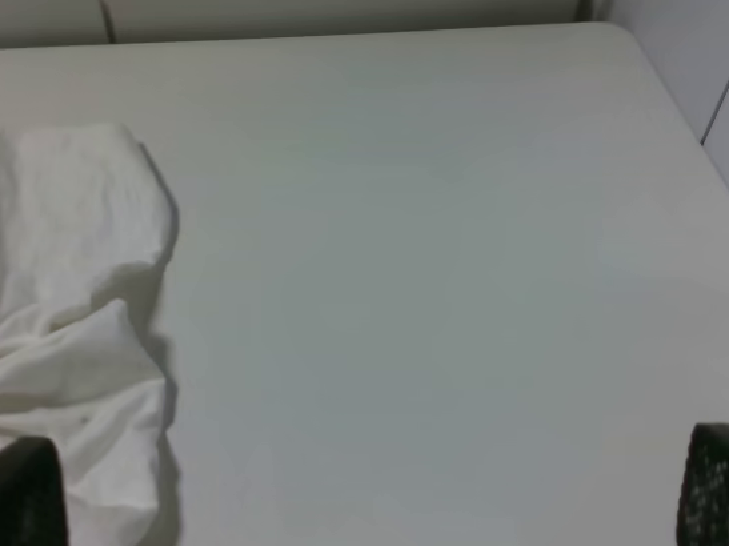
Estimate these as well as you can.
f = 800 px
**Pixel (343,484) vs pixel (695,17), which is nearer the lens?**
pixel (343,484)

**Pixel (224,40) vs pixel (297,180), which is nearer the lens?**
pixel (297,180)

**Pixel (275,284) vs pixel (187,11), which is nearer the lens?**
pixel (275,284)

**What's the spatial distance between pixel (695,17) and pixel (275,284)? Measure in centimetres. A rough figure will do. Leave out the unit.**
35

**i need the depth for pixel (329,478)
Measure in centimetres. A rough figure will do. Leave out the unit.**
37

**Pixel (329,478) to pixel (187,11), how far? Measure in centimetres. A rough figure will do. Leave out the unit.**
42

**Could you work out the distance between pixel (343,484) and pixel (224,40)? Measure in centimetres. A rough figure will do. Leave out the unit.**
39

